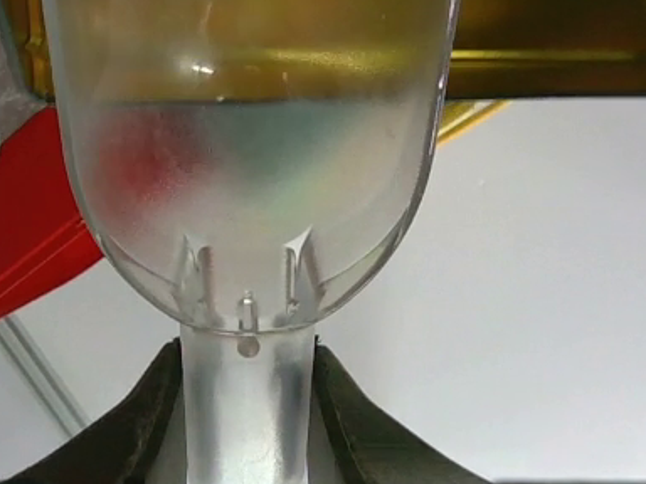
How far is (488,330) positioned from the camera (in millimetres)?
655

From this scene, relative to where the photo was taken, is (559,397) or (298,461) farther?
(559,397)

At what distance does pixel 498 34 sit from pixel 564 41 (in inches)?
0.73

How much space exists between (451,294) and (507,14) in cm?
49.8

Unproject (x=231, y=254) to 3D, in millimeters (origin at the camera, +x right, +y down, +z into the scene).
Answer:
(-15, 2, 109)

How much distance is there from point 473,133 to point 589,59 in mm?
427

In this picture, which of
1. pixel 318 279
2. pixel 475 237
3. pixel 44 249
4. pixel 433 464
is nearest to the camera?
pixel 433 464

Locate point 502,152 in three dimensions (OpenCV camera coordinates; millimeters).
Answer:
(156, -79, 597)

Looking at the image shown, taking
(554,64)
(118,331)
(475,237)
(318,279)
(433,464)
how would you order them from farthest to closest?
(118,331) > (475,237) > (554,64) > (318,279) > (433,464)

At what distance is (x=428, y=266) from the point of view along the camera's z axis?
0.650 m

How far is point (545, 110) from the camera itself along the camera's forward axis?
1.895 ft

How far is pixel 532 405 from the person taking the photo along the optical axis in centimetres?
66.8

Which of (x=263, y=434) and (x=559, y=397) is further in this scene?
(x=559, y=397)

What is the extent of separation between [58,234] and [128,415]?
0.252 meters

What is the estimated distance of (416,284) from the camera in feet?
2.161

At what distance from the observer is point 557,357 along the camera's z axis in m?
0.646

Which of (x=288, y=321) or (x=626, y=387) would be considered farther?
(x=626, y=387)

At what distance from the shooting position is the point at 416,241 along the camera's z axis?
644 mm

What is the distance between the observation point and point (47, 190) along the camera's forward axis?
315mm

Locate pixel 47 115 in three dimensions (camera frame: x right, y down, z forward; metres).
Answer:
(-0.133, -0.062, 0.307)

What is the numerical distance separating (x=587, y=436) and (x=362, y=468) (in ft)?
2.146

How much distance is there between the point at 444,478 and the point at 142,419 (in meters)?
0.044

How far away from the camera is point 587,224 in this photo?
0.599m
